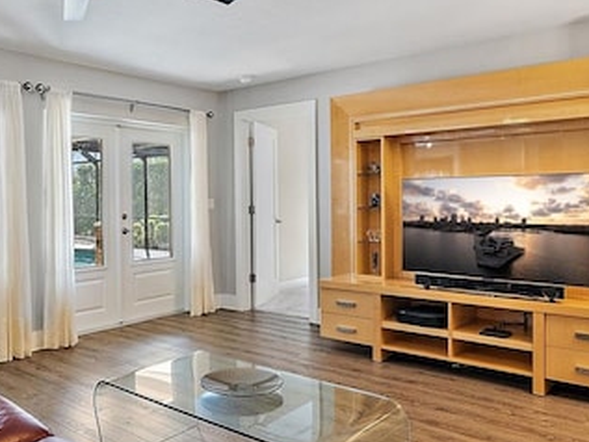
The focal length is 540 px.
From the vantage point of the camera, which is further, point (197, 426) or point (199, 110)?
point (199, 110)

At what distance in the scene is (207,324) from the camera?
210 inches

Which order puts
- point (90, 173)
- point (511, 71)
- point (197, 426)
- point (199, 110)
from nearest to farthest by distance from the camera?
point (197, 426)
point (511, 71)
point (90, 173)
point (199, 110)

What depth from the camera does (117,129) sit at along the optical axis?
16.8ft

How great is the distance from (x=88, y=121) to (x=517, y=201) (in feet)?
11.9

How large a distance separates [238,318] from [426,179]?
7.87 feet

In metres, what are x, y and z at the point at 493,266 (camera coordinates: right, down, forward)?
(1.36, 0.31, 4.07)

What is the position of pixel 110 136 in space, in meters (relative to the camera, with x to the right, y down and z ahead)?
(-1.81, -0.83, 5.04)

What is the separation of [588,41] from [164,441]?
12.4ft

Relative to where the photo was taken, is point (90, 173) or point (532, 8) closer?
point (532, 8)

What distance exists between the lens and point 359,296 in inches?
171

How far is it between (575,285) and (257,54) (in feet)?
9.40

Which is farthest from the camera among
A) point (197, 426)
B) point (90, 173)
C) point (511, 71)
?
point (90, 173)

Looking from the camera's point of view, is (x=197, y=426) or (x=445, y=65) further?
(x=445, y=65)

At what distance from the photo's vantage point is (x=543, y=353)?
12.0ft

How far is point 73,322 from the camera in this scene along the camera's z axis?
14.5 ft

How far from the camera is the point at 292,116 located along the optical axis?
218 inches

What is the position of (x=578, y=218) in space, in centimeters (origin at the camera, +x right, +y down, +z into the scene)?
(182, -3, 388)

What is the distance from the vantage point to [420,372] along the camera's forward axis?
4000mm

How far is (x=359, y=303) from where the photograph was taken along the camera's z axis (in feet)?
14.3

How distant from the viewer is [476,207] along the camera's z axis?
4.19m

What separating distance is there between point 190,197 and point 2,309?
7.62 feet

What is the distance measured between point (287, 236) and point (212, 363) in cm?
456
